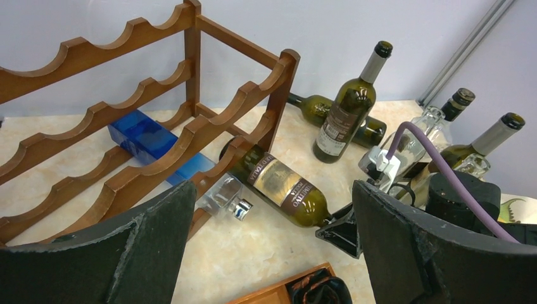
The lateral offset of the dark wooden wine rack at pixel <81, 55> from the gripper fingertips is 249mm to the left.
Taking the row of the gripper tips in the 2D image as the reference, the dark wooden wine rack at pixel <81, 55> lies above it.
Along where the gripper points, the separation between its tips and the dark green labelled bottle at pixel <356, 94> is 340mm.
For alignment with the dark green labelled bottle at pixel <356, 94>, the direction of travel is right.
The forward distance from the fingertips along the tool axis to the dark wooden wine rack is 241mm.
